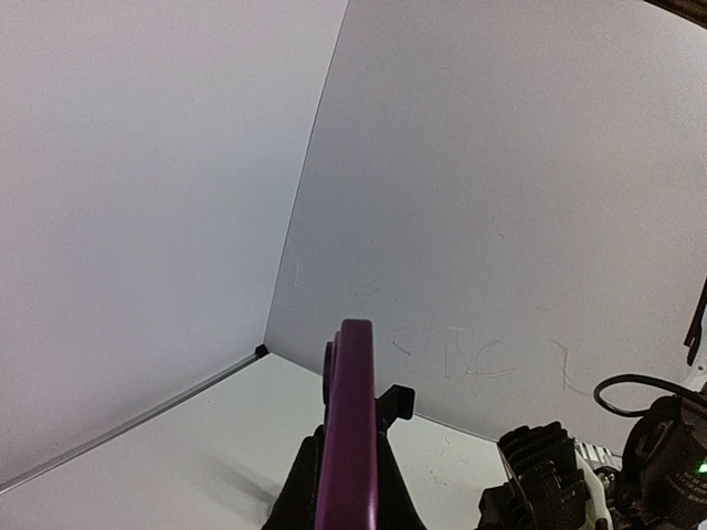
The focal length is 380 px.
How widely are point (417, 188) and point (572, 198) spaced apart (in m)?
0.300

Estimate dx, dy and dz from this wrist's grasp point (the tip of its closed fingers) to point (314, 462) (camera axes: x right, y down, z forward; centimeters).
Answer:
(-0.6, -0.7, -1.7)

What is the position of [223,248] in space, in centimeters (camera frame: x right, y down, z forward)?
(-20.0, -1.7, 61.1)

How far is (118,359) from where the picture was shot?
1.462ft

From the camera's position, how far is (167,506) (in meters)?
0.347

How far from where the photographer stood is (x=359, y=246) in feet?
2.468

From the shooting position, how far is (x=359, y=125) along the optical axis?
2.383 ft

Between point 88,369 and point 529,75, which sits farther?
point 529,75

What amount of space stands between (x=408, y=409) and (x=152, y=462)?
1.131ft

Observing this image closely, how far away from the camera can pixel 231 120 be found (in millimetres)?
526

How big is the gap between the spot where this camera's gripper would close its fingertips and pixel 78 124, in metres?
0.393

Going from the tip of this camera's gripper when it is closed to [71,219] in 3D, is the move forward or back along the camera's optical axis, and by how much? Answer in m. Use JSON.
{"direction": "forward", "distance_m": 0.238}

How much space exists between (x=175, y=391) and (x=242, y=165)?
0.404 m

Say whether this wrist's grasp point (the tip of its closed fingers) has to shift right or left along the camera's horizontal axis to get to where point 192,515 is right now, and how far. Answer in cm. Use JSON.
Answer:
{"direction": "left", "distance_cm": 17.6}

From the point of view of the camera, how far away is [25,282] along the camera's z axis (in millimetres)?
293

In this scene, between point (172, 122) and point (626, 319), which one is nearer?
point (172, 122)

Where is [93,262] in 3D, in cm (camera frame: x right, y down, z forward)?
(-29.2, 0.4, 37.4)

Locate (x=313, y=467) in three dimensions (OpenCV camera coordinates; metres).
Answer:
(-0.007, 0.045, 0.073)

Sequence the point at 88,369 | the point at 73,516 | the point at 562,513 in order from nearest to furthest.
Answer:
1. the point at 562,513
2. the point at 73,516
3. the point at 88,369

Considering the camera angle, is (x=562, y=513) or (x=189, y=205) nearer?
(x=562, y=513)

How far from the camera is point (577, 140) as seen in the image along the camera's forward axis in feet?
1.903

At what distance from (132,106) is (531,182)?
25.33 inches

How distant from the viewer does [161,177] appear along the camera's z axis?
44.0cm

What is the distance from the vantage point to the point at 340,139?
0.743 metres

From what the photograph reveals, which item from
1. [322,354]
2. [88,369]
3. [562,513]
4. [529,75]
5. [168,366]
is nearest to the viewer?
[562,513]

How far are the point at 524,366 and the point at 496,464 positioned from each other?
197mm

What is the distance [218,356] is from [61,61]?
57.5 centimetres
